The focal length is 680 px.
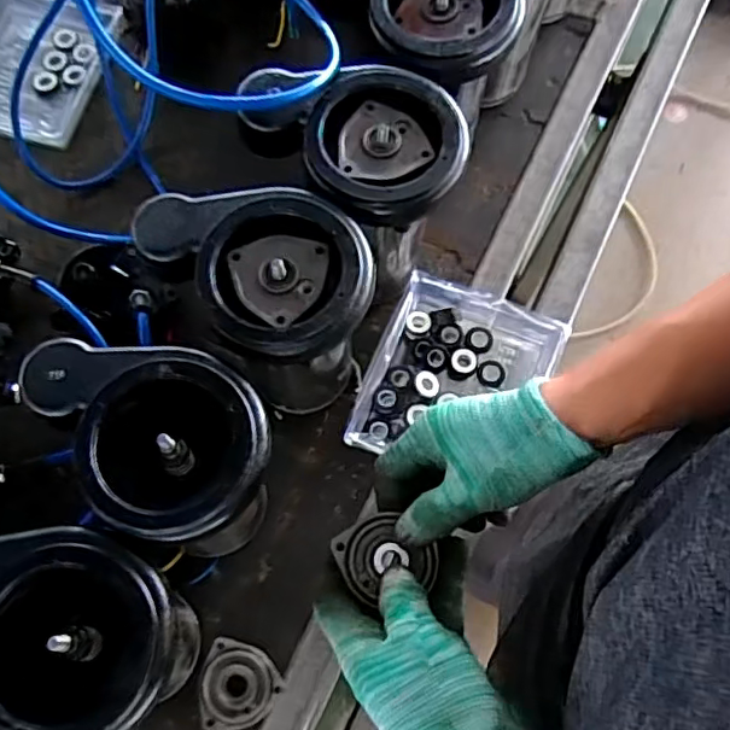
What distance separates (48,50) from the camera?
28.36 inches

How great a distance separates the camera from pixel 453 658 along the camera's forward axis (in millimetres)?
350

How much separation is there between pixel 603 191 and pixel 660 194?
3.420 feet

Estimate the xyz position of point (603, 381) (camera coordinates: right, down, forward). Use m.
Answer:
(0.133, 0.010, 0.389)

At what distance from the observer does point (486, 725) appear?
336mm

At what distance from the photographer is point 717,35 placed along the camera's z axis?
1713mm

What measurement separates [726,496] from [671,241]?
4.830 ft

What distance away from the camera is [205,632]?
0.526m

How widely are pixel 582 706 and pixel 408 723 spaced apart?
87 millimetres

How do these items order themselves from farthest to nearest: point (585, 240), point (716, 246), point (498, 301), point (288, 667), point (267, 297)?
1. point (716, 246)
2. point (585, 240)
3. point (498, 301)
4. point (288, 667)
5. point (267, 297)

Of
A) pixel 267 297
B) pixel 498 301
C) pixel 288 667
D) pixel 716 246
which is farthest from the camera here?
pixel 716 246

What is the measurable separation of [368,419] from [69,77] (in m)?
0.480

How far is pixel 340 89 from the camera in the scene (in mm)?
497

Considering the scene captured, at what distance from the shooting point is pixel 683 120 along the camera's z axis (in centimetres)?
168.1

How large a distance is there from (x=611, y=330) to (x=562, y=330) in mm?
959

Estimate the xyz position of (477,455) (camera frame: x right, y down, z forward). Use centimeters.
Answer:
(6.4, 5.3, 39.5)

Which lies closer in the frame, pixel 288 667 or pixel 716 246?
pixel 288 667

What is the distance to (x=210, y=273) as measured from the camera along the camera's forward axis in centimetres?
44.6

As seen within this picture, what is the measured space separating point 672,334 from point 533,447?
9.7 cm

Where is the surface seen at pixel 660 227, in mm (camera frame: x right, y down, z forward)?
(664, -306, 1605)

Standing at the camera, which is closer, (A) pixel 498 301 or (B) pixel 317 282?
(B) pixel 317 282

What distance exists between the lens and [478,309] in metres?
0.623

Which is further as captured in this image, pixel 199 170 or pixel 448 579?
pixel 199 170
